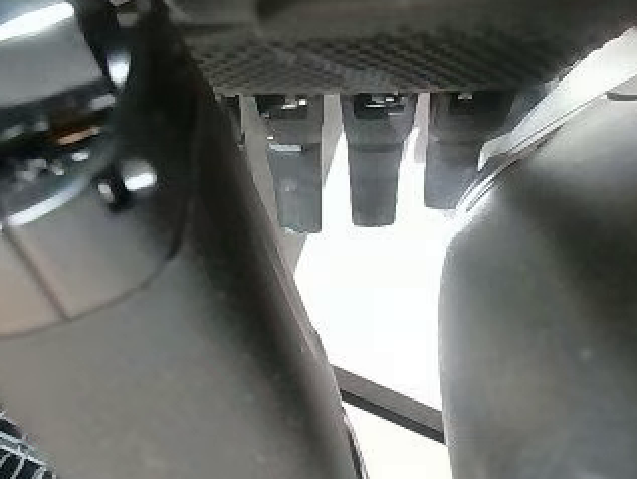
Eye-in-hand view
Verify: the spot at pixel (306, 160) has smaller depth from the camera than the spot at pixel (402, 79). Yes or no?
No.

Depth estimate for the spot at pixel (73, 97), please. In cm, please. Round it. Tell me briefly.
The depth is 5 centimetres.

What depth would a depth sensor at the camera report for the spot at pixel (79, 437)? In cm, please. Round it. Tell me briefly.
Its depth is about 6 centimetres.

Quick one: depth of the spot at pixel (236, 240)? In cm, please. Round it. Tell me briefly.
That's 6 centimetres.

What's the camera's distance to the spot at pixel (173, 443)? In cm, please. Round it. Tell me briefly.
About 7 centimetres.

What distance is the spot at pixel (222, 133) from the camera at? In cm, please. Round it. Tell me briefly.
6 centimetres.

